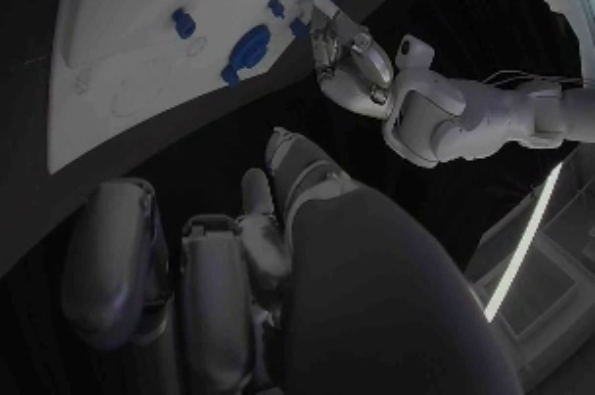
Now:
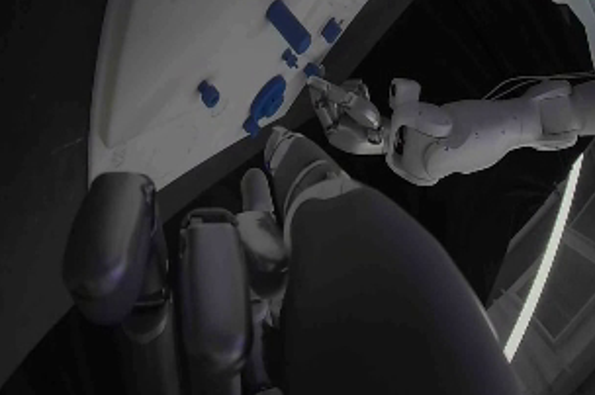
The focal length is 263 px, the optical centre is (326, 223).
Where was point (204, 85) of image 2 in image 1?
[180, 13]
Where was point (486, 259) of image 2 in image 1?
[457, 248]
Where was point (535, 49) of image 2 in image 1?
[527, 52]
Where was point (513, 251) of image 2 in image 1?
[484, 246]
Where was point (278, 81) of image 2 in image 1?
[262, 30]
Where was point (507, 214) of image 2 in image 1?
[482, 207]
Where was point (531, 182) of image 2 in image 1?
[509, 181]
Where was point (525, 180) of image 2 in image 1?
[504, 178]
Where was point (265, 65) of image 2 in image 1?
[249, 9]
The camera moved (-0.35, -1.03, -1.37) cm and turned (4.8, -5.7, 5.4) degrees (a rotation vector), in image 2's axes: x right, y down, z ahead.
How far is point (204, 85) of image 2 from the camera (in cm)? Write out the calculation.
Match in image 1: (180, 13)
Lens distortion: too large to triangulate
Depth ≈ 17.4 cm
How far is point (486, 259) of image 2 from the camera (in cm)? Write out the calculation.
Match in image 1: (457, 248)
Lens distortion: too large to triangulate
Depth ≈ 112.4 cm
